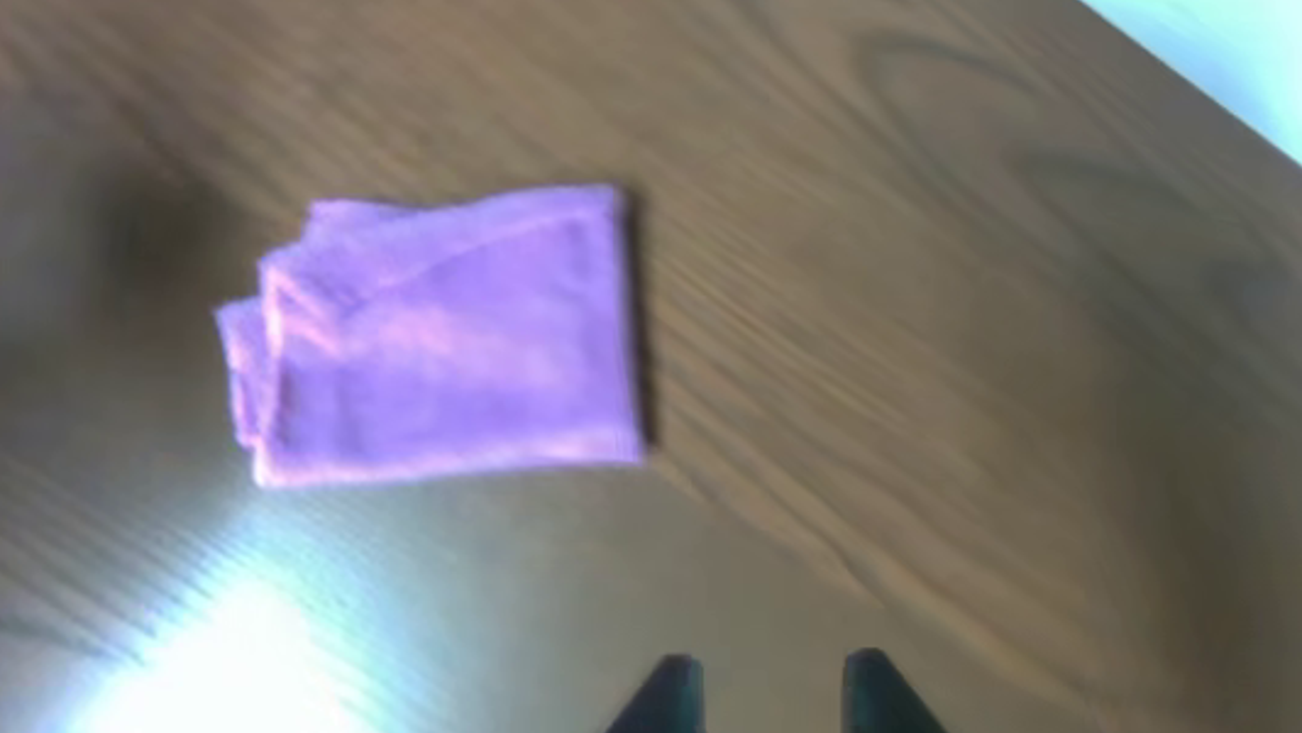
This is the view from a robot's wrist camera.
- what length is the purple cloth at (423, 340)
(a) 0.351 m
(b) 0.174 m
- (b)
- Would you say the purple cloth at (423, 340) is wider than 0.075 m?
(a) Yes
(b) No
- (a)
